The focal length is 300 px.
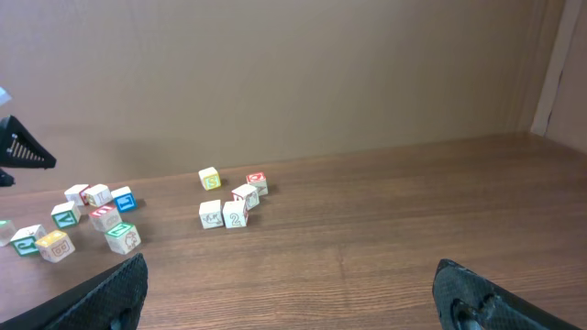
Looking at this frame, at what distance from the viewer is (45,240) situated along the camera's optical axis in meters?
0.411

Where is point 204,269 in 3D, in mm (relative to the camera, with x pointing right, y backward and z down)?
(-108, -370, 132)

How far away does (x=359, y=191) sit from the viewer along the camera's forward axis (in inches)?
19.62

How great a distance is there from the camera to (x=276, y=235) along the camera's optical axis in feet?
1.369

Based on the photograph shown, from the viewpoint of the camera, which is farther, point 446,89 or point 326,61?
point 446,89

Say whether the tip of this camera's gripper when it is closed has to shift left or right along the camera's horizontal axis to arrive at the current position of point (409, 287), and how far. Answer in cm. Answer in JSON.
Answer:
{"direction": "right", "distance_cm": 12.6}

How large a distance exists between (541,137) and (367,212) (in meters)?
0.461

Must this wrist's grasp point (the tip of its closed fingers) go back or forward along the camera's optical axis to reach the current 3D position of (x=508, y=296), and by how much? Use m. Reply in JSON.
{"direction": "back", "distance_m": 0.027}

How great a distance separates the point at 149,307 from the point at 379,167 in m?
0.436

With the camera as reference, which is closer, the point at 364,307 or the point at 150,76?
the point at 364,307

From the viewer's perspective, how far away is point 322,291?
32.1 centimetres

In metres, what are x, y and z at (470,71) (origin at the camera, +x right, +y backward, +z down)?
(0.364, -0.597, -0.188)

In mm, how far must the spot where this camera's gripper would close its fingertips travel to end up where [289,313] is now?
236

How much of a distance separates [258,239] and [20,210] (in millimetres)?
502

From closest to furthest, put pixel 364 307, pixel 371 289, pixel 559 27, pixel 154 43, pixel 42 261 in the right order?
pixel 364 307
pixel 371 289
pixel 42 261
pixel 154 43
pixel 559 27

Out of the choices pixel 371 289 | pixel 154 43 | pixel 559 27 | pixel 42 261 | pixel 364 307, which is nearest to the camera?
pixel 364 307

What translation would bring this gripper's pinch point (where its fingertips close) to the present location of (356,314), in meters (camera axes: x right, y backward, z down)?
(0.065, -0.196, 0.113)

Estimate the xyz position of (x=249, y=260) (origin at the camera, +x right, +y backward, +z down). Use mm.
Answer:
(-51, -377, 122)

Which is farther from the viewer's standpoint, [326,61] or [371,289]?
[326,61]

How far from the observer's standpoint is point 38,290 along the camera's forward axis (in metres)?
0.368

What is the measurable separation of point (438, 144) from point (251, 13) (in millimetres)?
464

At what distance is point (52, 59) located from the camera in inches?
21.06

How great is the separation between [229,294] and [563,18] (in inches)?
29.94

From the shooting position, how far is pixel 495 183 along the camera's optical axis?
0.475 m

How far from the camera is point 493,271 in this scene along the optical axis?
320 mm

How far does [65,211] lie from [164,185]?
167 millimetres

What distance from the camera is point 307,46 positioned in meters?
0.556
